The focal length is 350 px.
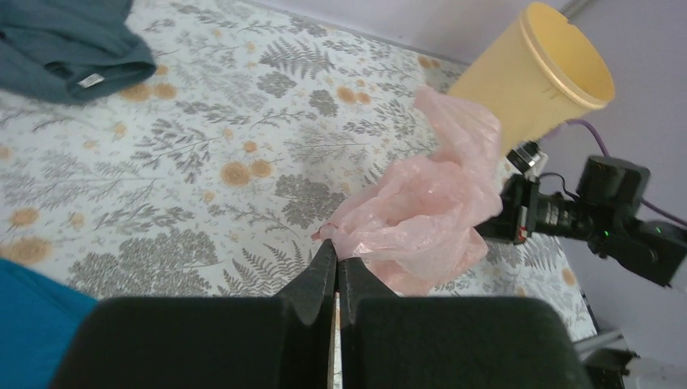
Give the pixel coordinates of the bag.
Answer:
(429, 211)

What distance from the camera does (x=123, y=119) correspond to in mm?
457

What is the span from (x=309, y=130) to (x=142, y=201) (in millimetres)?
280

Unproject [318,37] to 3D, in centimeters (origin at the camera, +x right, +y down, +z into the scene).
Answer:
(-5.4, -32.6, 70.4)

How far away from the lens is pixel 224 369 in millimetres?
30

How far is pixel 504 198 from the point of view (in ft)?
1.653

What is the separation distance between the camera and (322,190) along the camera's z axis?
55.6 centimetres

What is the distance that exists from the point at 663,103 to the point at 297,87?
2.412 ft

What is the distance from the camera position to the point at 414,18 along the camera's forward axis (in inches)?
31.12

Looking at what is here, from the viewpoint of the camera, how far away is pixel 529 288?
0.690m

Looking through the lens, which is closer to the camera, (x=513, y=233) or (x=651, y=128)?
(x=513, y=233)

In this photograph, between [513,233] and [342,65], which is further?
[342,65]

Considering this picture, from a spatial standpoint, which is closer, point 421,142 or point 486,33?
point 421,142

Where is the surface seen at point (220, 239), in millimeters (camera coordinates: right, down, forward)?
(-162, 53, 452)

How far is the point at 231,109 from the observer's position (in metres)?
0.540

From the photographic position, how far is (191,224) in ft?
1.456

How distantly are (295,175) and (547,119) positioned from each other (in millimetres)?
478

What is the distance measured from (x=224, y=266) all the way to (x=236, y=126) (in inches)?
8.56
